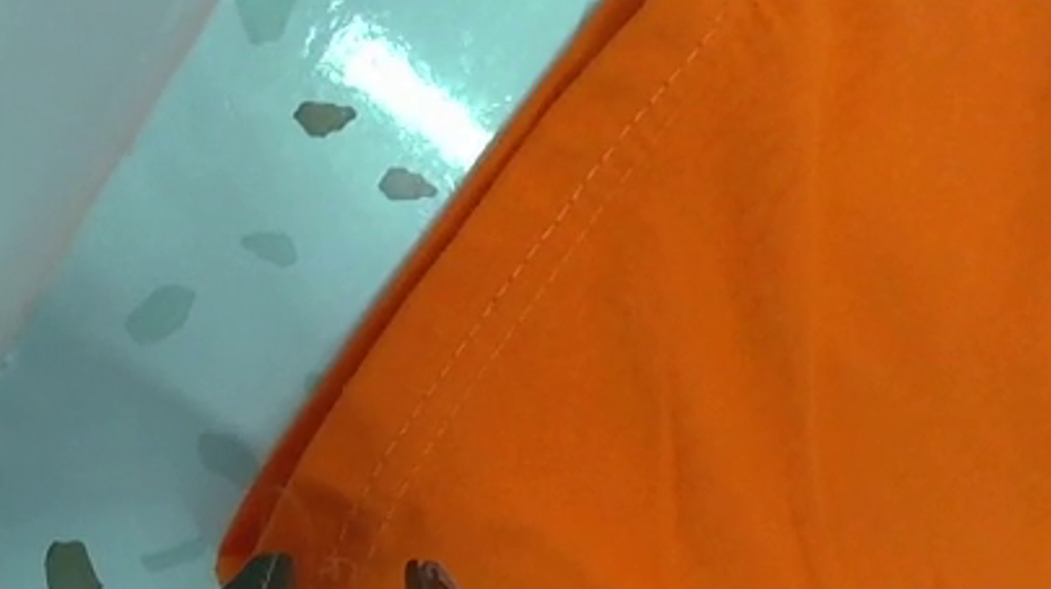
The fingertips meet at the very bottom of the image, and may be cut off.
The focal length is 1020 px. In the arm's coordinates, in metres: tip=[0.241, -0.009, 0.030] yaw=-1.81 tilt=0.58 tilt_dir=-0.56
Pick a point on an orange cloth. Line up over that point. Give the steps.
Orange cloth: pixel (787, 385)
Where the gripper would land: (326, 524)
Offset right in the picture ≈ 0.084 m
Offset up in the picture ≈ 0.018 m
Picture right, in the arm's axes = (cos(yaw), sin(yaw)) = (cos(-1.81), sin(-1.81)) = (-0.237, -0.972)
Picture up, in the arm's axes = (-sin(yaw), cos(yaw)) = (0.972, -0.237)
Move = offset right × picture right + offset up × picture up = 0.084 × (-0.237, -0.972) + 0.018 × (0.972, -0.237) = (-0.002, -0.086) m
New position = tip + move = (0.241, -0.009) + (-0.002, -0.086) = (0.239, -0.095) m
Length of the move = √((-0.002)² + (-0.086)²) = 0.086 m
Lined up to begin with (within 0.02 m)? 0.086 ≥ 0.02, so no
